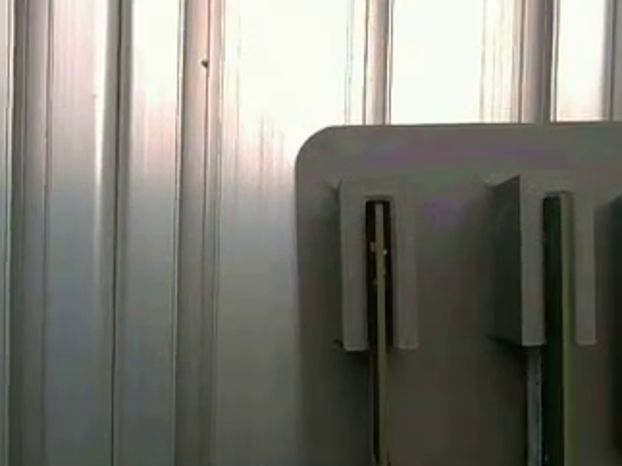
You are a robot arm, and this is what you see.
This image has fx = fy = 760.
<question>I'd like to know how much farther point (126, 45) is than point (534, 212) from where the camera is. I need it in centimeters. Tell me briefly.</question>
<answer>Close to 3.2 cm.</answer>
<question>I'd like to know how much farther point (255, 226) is than point (590, 245) from where the camera is. I need it in centimeters. Tell me briefly.</question>
<answer>Close to 2.9 cm.</answer>
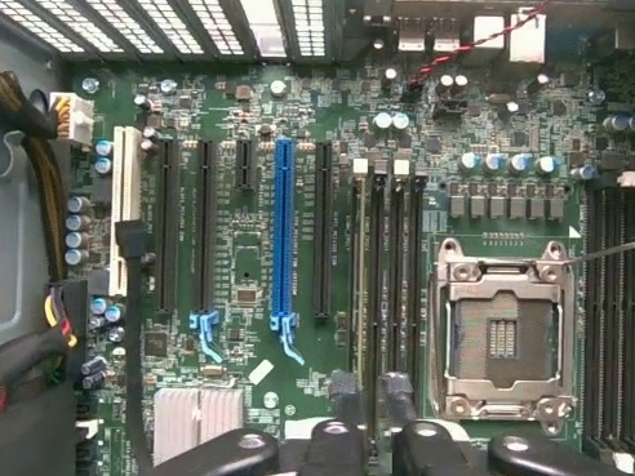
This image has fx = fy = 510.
<question>I'd like to know how much farther point (69, 332) is than point (282, 465) from where the camera is. I need it in centimeters. Tell me briefly.</question>
<answer>Close to 13.3 cm.</answer>
